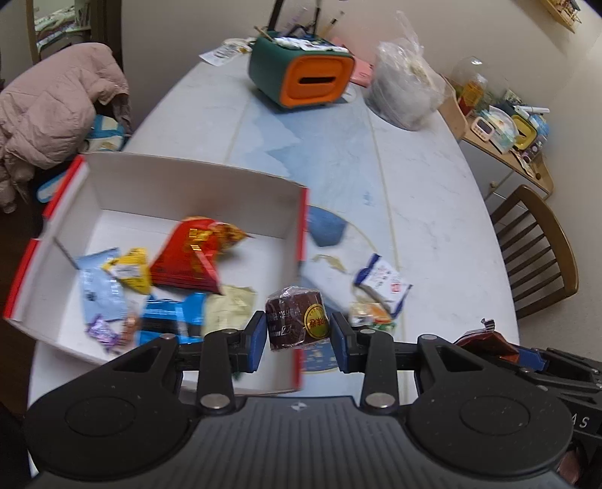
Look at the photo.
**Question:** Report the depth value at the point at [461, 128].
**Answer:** Roughly 70.2 centimetres from the viewpoint.

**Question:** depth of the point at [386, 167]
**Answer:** It's about 53.7 centimetres away.

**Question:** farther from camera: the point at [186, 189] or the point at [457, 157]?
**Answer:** My answer is the point at [457, 157].

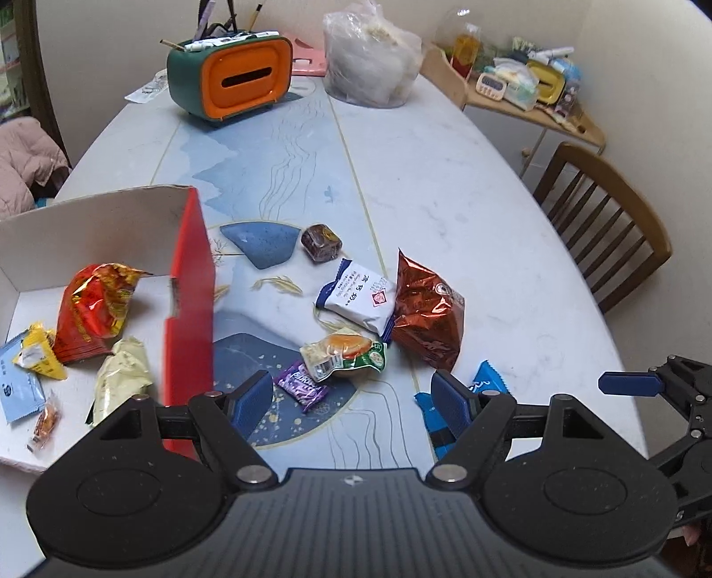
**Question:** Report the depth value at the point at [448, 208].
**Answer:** Roughly 43.2 centimetres from the viewpoint.

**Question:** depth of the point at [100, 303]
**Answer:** It's about 20.9 centimetres away.

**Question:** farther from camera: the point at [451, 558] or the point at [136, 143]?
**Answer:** My answer is the point at [136, 143].

